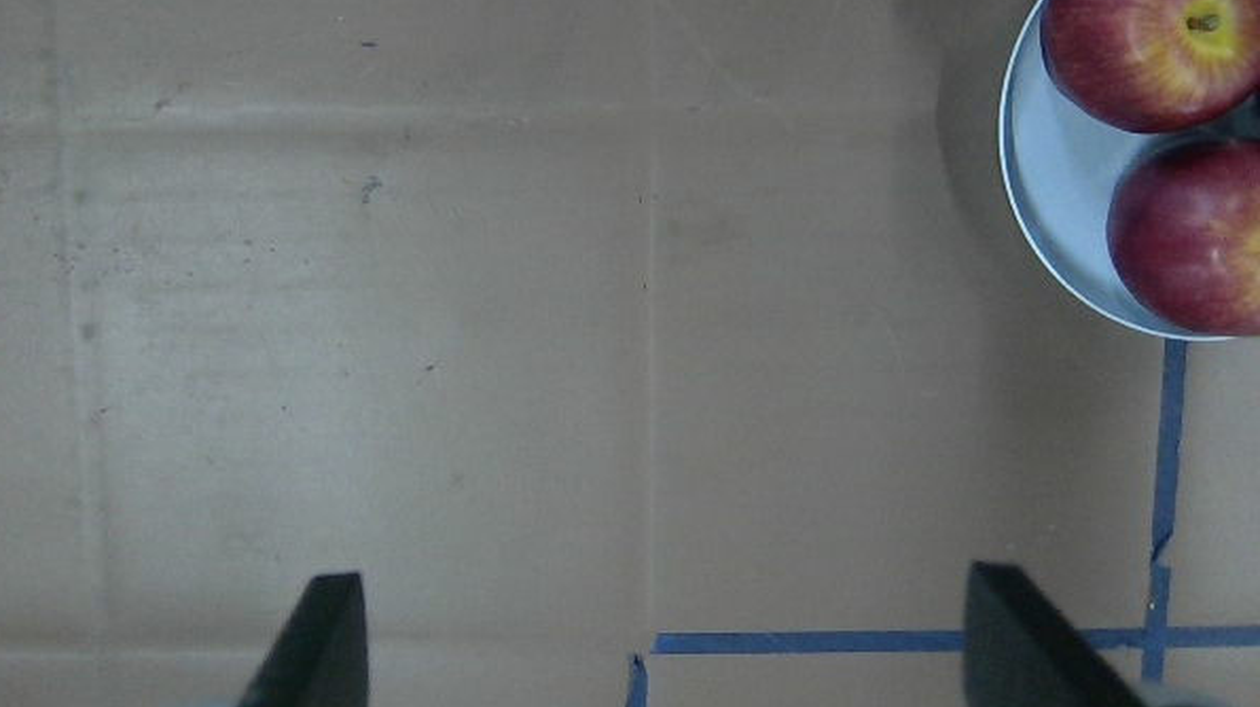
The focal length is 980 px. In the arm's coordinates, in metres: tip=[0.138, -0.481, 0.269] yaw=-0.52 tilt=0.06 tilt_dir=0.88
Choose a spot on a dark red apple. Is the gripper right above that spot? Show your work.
Dark red apple: at (1148, 24)
Spot straight below the gripper: (613, 343)
Offset right in the picture: about 0.192 m
Offset up in the picture: about 0.121 m
Picture right, in the arm's axes = (cos(yaw), sin(yaw)) = (cos(-0.52), sin(-0.52)) = (0.868, -0.497)
Picture up, in the arm's axes = (-sin(yaw), cos(yaw)) = (0.497, 0.868)
Move = offset right * picture right + offset up * picture up = 0.192 * (0.868, -0.497) + 0.121 * (0.497, 0.868) = (0.227, 0.010) m
Target = tip + move = (0.138, -0.481) + (0.227, 0.010) = (0.365, -0.471) m
Length of the move = sqrt(0.227^2 + 0.010^2) = 0.227 m
Lined up (within 0.02 m)? 0.227 >= 0.02, so no
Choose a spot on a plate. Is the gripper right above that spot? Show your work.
Plate: at (1064, 161)
Spot straight below the gripper: (613, 343)
Offset right in the picture: about 0.191 m
Offset up in the picture: about 0.075 m
Picture right, in the arm's axes = (cos(yaw), sin(yaw)) = (cos(-0.52), sin(-0.52)) = (0.868, -0.497)
Picture up, in the arm's axes = (-sin(yaw), cos(yaw)) = (0.497, 0.868)
Move = offset right * picture right + offset up * picture up = 0.191 * (0.868, -0.497) + 0.075 * (0.497, 0.868) = (0.203, -0.030) m
Target = tip + move = (0.138, -0.481) + (0.203, -0.030) = (0.341, -0.511) m
Length of the move = sqrt(0.203^2 + (-0.030)^2) = 0.205 m
Lined up (within 0.02 m)? 0.205 >= 0.02, so no
